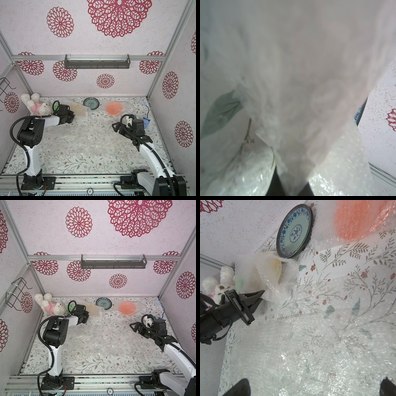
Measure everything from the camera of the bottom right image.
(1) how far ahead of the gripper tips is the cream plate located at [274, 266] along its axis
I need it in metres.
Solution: 0.333 m.
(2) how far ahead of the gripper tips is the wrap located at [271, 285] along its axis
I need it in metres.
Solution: 0.306 m.
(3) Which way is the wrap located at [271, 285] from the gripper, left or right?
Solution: Left.
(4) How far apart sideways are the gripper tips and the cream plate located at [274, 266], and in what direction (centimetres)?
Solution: 11.9 cm to the left.
